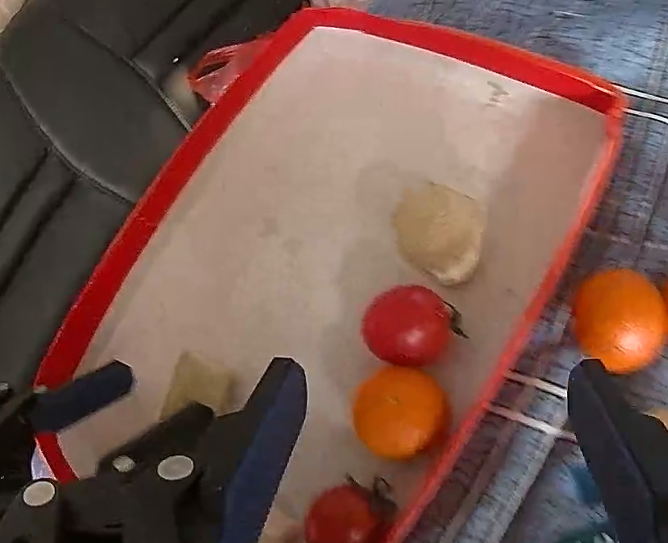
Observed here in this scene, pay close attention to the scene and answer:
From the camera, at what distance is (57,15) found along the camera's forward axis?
711 mm

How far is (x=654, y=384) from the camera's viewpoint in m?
0.154

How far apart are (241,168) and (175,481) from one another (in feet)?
0.746

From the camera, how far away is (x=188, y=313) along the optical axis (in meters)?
0.259

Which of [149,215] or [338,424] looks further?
[149,215]

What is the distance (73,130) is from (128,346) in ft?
2.185

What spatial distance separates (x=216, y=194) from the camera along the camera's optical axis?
282mm

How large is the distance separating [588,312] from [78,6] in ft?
3.022

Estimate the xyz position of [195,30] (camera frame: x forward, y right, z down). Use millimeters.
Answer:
(823, -270, -425)

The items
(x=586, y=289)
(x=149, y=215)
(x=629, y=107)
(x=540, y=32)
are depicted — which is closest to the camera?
(x=586, y=289)

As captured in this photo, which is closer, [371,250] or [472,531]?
[472,531]

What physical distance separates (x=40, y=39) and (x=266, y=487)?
0.911 meters

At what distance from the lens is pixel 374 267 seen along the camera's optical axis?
22.5 cm

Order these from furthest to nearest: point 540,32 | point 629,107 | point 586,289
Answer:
point 540,32
point 629,107
point 586,289

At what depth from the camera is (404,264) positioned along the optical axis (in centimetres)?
21.9

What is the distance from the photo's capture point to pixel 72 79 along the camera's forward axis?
29.39 inches

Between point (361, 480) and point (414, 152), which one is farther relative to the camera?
point (414, 152)

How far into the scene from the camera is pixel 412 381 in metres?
0.173

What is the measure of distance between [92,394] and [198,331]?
0.065m

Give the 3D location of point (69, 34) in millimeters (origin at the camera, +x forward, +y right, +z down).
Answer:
(726, -485, -392)

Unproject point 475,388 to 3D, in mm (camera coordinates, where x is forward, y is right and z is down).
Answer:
(184, 53, 45)

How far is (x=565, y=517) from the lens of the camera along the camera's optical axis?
0.150m

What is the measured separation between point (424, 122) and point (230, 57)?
55.2 cm
